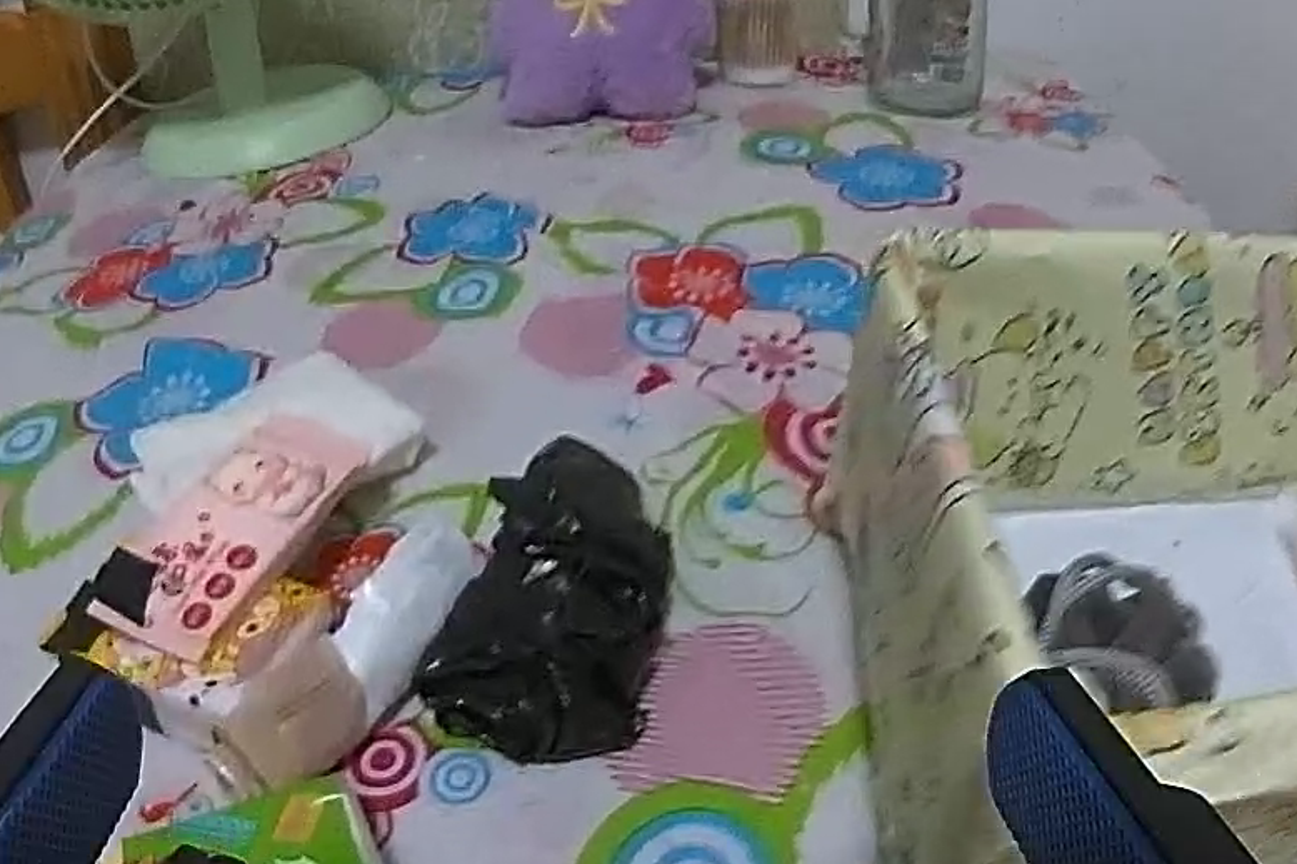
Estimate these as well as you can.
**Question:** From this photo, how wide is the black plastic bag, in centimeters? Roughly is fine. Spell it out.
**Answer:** Five centimetres.

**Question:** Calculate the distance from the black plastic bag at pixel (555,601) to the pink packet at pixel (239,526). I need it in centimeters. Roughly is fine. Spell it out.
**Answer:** Nine centimetres.

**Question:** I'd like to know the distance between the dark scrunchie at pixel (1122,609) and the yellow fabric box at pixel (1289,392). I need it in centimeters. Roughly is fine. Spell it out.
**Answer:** Ten centimetres.

